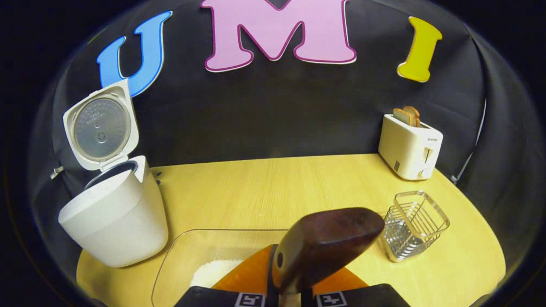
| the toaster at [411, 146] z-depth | 14.2 in |
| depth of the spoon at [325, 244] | 1.8 in |
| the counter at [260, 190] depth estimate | 17.4 in |
